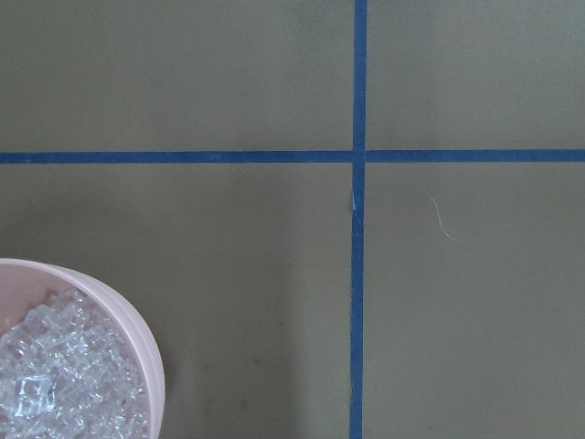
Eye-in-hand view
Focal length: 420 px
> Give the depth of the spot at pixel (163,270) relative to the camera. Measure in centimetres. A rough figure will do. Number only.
36
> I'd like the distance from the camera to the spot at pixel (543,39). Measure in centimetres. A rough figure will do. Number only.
34
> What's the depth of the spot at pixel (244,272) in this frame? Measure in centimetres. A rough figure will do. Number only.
36
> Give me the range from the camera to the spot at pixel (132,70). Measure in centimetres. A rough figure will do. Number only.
37
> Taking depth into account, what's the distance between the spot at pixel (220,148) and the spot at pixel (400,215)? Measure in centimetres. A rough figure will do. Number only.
16
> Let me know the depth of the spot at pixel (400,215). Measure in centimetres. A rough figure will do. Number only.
35
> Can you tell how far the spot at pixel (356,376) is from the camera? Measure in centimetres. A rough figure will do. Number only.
35
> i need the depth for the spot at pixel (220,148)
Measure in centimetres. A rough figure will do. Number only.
36
